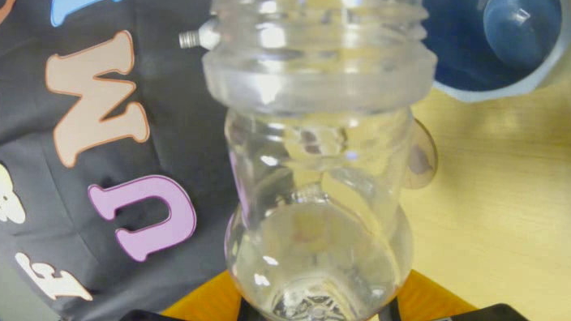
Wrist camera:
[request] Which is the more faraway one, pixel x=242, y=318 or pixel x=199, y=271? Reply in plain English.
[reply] Of pixel x=242, y=318 and pixel x=199, y=271, the one with the larger depth is pixel x=199, y=271.
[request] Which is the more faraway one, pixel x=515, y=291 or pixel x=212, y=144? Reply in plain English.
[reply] Of pixel x=515, y=291 and pixel x=212, y=144, the one with the larger depth is pixel x=212, y=144.
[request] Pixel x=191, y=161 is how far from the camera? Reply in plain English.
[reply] In this image, the depth of pixel x=191, y=161 is roughly 0.700 meters.
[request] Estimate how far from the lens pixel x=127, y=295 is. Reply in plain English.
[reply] The depth of pixel x=127, y=295 is 0.695 meters.
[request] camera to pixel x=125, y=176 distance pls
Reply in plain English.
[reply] The camera is separated from pixel x=125, y=176 by 0.653 meters.
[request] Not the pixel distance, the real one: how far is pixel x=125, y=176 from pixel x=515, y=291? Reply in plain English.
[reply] Pixel x=125, y=176 and pixel x=515, y=291 sit about 0.841 meters from each other.
